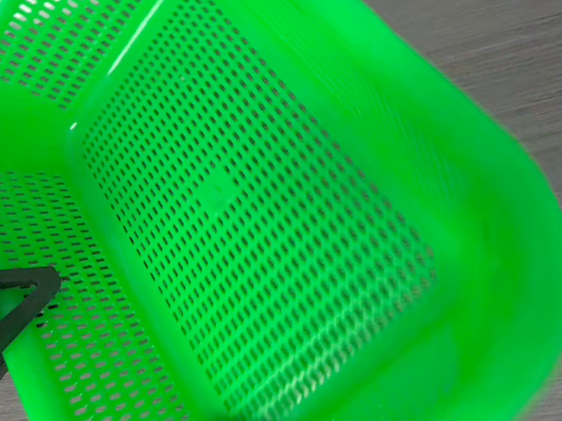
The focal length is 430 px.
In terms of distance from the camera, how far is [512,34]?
1.092 ft

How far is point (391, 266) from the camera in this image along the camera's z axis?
243 mm

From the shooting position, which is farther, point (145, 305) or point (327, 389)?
point (145, 305)

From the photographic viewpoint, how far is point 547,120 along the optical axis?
309mm

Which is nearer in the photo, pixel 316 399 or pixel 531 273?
pixel 531 273

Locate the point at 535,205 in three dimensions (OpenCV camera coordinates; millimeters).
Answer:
(89, -1, 154)

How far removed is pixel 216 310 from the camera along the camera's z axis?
29.5 cm

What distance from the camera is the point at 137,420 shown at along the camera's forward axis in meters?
0.261

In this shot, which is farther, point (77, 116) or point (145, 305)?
point (77, 116)

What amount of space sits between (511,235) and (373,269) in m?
0.098

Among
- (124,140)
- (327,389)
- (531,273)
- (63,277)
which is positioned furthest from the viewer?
(124,140)

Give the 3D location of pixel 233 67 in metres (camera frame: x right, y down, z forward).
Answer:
(-0.036, -0.097, 0.317)

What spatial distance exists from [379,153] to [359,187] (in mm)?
22

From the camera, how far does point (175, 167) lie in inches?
12.94

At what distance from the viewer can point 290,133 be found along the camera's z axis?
291 mm

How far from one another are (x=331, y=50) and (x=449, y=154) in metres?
0.076

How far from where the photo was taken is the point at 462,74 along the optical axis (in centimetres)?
33.4

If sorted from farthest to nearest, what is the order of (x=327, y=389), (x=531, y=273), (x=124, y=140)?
1. (x=124, y=140)
2. (x=327, y=389)
3. (x=531, y=273)

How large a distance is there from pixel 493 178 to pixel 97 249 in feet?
0.921

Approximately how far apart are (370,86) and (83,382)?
0.748ft

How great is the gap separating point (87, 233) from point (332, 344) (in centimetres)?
20.8

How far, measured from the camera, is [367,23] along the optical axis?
18.3cm

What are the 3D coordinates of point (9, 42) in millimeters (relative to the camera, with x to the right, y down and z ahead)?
(-203, -117, 319)
